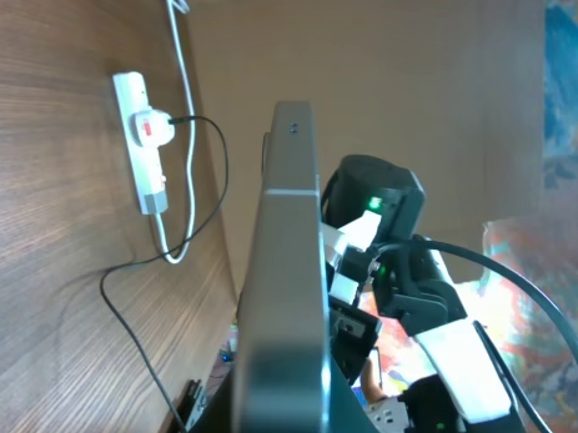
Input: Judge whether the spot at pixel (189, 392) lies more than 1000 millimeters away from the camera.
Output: No.
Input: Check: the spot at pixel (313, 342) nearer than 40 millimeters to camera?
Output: No.
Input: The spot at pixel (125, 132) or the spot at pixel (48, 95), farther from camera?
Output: The spot at pixel (125, 132).
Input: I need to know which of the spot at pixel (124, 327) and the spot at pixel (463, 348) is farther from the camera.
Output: The spot at pixel (124, 327).
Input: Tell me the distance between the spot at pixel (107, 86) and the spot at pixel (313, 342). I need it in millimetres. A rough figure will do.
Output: 565 millimeters.
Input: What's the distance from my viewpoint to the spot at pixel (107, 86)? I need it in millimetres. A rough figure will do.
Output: 533 millimeters.
